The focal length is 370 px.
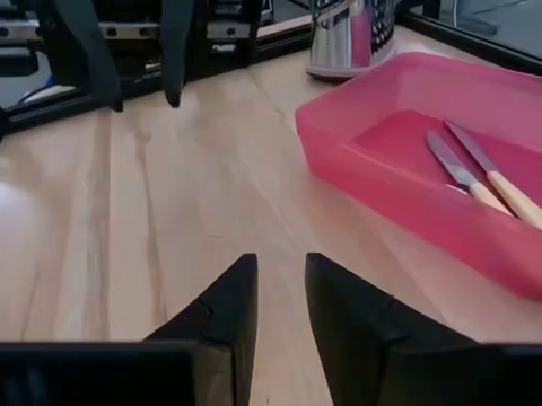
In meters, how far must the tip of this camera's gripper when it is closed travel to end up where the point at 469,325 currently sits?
0.203

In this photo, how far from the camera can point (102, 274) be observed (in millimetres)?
321

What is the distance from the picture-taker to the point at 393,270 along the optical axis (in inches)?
11.48

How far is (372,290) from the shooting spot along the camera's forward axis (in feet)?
0.261

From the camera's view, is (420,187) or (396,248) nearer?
(420,187)

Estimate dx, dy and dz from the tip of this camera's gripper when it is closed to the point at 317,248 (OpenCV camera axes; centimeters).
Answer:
(3.7, 2.0, 20.7)

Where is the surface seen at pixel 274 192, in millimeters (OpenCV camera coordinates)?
(3, -11, 378)

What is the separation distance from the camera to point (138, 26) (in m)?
0.224

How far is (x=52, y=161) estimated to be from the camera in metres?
0.485

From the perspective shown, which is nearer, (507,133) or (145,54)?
(145,54)

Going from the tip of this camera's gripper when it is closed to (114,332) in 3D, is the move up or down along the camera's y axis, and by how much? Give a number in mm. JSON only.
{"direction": "down", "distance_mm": 83}

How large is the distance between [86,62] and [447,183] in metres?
0.315

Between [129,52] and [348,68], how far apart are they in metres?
0.357

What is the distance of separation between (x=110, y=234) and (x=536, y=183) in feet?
1.327

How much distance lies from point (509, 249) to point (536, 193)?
0.396 ft

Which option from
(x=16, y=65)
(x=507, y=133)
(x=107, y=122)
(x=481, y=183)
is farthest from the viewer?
(x=107, y=122)

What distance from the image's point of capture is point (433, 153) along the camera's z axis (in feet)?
1.275

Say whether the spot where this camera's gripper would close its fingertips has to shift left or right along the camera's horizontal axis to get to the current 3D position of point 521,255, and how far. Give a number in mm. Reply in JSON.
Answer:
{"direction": "right", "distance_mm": 154}

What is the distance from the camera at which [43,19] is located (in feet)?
0.620

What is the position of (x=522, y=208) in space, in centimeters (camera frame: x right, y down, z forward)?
(19.6, 0.4, 29.7)

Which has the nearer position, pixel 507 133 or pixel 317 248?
pixel 317 248

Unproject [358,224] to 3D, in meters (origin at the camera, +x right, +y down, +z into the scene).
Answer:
(0.077, 0.020, 0.331)

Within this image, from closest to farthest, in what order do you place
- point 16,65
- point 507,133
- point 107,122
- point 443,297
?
point 16,65 → point 443,297 → point 507,133 → point 107,122

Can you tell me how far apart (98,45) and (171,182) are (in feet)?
0.781

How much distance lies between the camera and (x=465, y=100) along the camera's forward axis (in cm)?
40.5

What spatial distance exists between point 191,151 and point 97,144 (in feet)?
0.508

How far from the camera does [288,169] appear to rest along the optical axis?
1.320 feet
